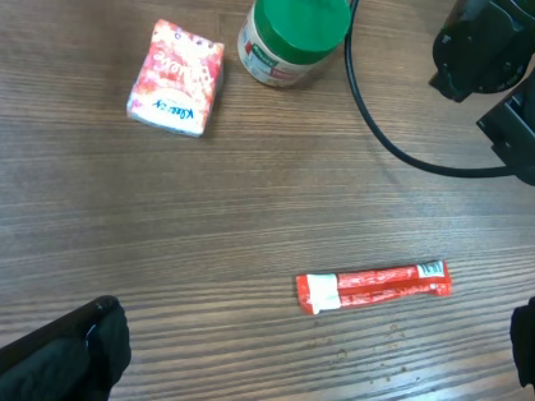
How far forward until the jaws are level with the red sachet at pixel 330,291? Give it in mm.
198 millimetres.
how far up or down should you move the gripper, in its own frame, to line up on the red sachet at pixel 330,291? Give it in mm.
172 millimetres down.
